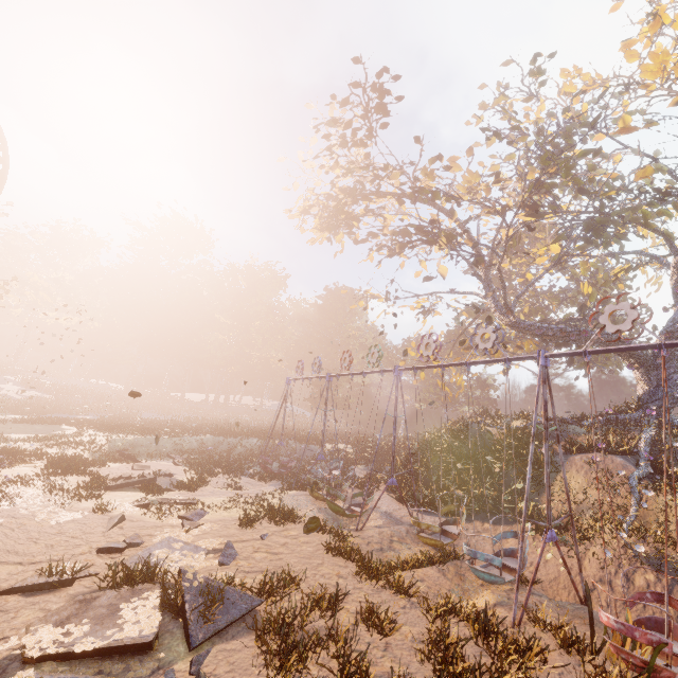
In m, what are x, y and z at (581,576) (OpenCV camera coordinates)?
(6.21, 6.10, 8.70)

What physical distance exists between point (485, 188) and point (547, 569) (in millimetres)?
19863

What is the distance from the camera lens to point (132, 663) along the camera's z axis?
5246mm

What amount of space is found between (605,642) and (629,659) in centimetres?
36

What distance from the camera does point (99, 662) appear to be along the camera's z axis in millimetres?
5191

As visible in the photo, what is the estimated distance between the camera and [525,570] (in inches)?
408

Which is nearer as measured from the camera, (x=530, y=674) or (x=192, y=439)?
(x=530, y=674)

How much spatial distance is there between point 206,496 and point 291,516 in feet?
15.4

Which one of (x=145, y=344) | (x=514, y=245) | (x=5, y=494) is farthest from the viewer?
(x=145, y=344)

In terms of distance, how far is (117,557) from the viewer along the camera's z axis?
28.2 ft

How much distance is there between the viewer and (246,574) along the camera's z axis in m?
8.37

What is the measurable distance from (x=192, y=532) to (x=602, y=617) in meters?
10.5

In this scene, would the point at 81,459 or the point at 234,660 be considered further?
the point at 81,459

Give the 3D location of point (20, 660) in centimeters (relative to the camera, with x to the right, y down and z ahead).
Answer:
(-483, 488, 515)

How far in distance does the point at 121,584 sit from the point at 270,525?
5364 millimetres

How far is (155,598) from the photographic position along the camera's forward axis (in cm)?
663

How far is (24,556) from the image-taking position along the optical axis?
26.9 feet

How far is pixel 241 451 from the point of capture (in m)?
27.9

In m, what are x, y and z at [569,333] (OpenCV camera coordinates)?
(13.71, -0.35, 20.17)

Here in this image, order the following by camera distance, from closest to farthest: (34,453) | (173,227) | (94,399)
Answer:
(34,453) < (94,399) < (173,227)

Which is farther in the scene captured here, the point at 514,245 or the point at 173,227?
the point at 173,227

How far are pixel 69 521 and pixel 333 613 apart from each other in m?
9.08

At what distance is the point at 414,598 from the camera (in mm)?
8023
